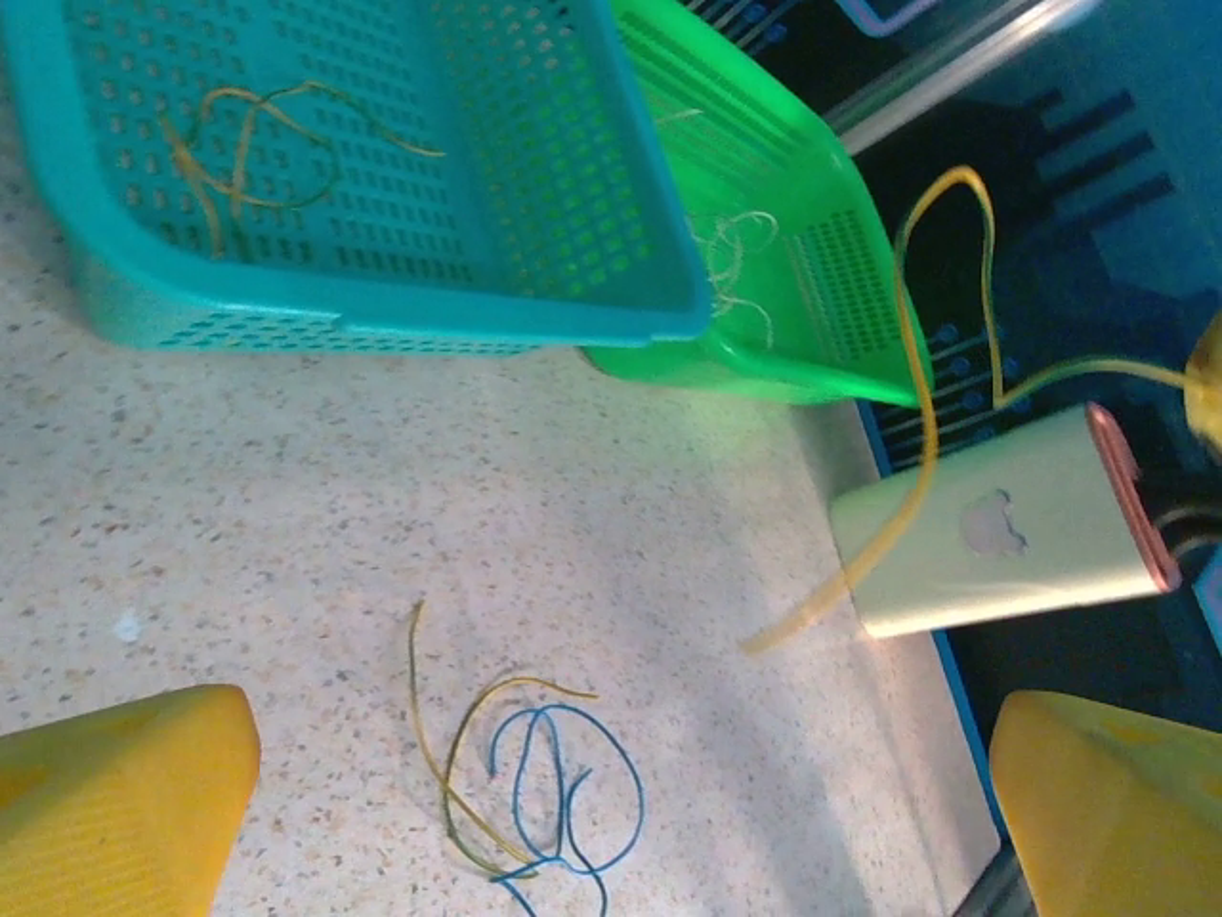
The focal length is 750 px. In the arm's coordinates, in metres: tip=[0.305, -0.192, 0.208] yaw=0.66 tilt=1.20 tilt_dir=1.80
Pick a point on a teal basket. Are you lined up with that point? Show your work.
Teal basket: pixel (537, 237)
Where the gripper would land if lowered vertically: (115, 816)
Error right in the picture ≈ 0.096 m
Error up in the picture ≈ 0.276 m
Picture right, in the arm's axes = (cos(yaw), sin(yaw)) = (cos(0.66), sin(0.66)) = (0.790, 0.613)
Picture up, in the arm's axes = (-sin(yaw), cos(yaw)) = (-0.613, 0.790)
Move = error right × picture right + error up × picture up = 0.096 × (0.790, 0.613) + 0.276 × (-0.613, 0.790) = (-0.093, 0.277) m
Target = tip + move = (0.305, -0.192) + (-0.093, 0.277) = (0.212, 0.085) m
Distance to move = √((-0.093)² + 0.277²) = 0.292 m
Lined up (within 0.02 m)? 0.292 ≥ 0.02, so no
